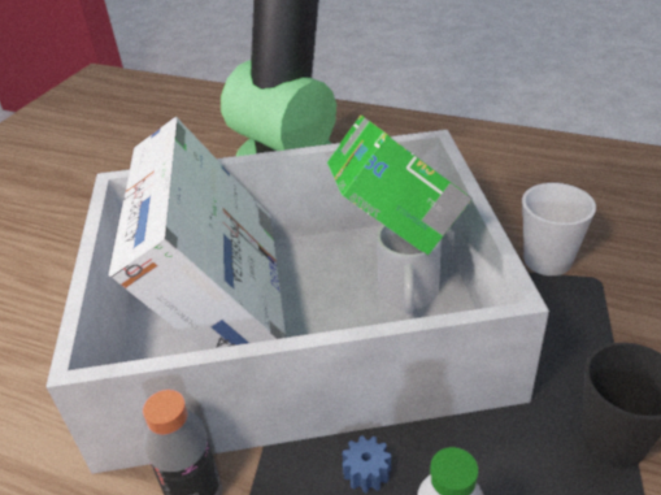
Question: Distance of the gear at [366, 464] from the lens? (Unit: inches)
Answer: Its depth is about 22 in.

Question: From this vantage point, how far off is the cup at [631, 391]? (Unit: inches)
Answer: Maybe 23 in.

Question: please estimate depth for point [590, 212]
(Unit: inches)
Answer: 28 in from the camera.

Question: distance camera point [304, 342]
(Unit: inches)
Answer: That's 21 in.

